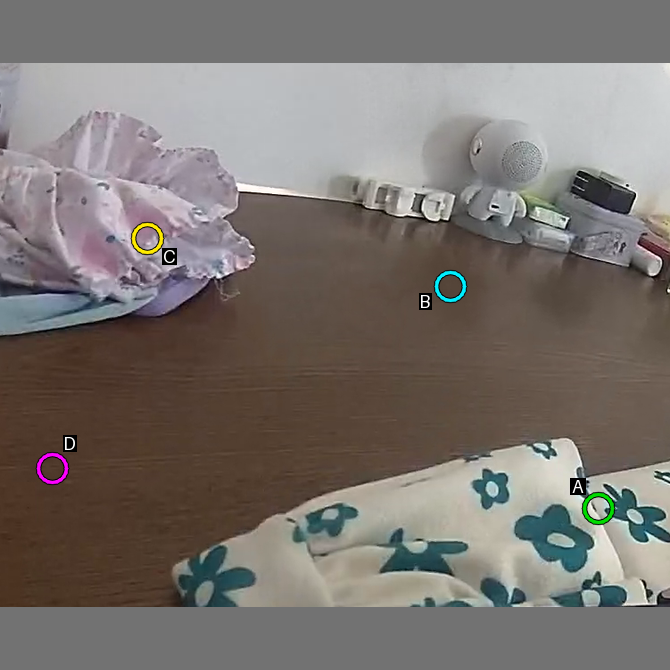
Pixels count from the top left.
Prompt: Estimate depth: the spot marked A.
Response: approx. 0.241 metres

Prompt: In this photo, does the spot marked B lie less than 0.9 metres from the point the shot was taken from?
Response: yep

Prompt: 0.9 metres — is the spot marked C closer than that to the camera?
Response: yep

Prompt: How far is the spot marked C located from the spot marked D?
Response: approx. 0.157 metres

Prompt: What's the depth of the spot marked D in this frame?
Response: approx. 0.226 metres

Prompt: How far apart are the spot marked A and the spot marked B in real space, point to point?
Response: approx. 0.292 metres

